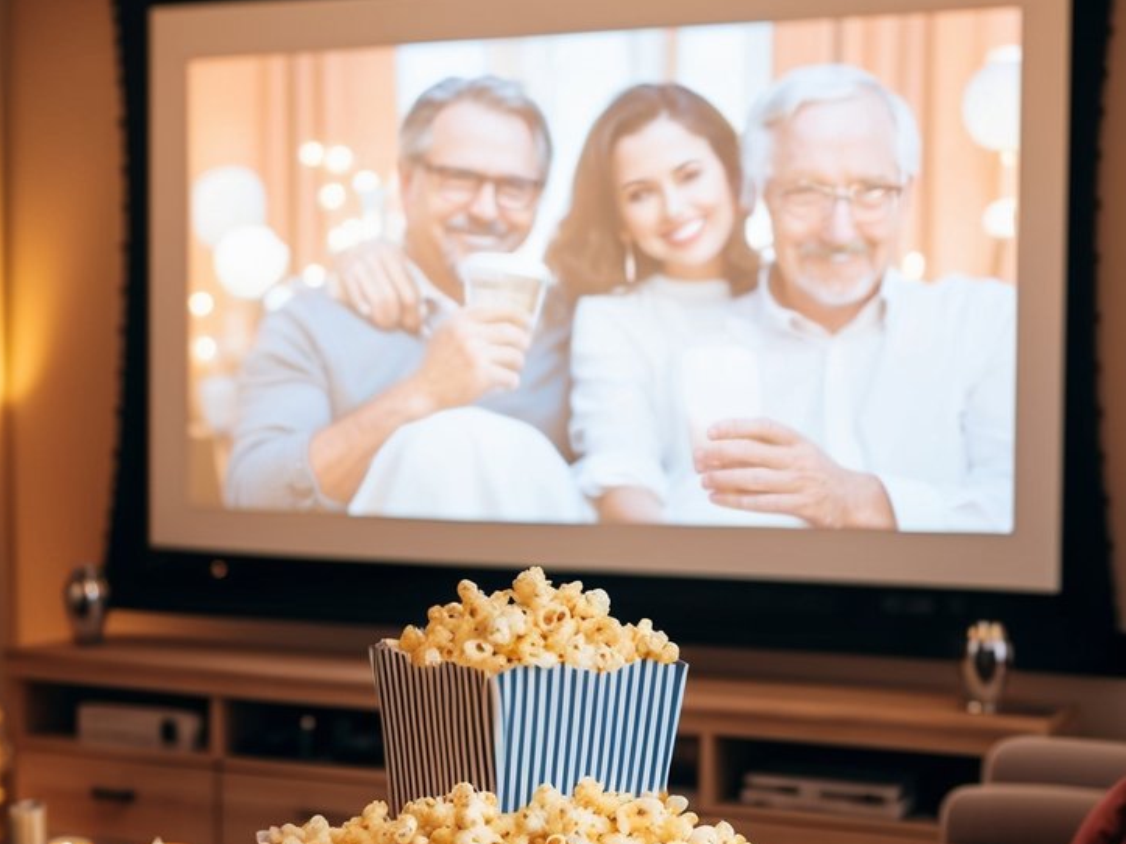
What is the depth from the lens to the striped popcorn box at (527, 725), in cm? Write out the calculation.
Edges: (380, 725), (674, 747)
True span across the view ≈ 19.6 cm
Span in the image = √((674 - 380)² + (747 - 725)²) = 295 px
Focal length ≈ 1880 px
Depth = focal length · true span / span in the image = 1880 · 19.6 / 295 = 124.9 cm
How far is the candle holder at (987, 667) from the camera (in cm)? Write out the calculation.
Edges: (992, 622), (979, 713)
True span across the view ≈ 21.0 cm
Span in the image = √((992 - 979)² + (713 - 622)²) = 92 px
Depth = focal length · true span / span in the image = 1880 · 21.0 / 92 = 429.1 cm
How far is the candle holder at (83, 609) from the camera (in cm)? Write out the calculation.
Edges: (85, 564), (85, 644)
True span across the view ≈ 22.5 cm
Span in the image = 644 - 564 = 80 px
Depth = focal length · true span / span in the image = 1880 · 22.5 / 80 = 528.8 cm
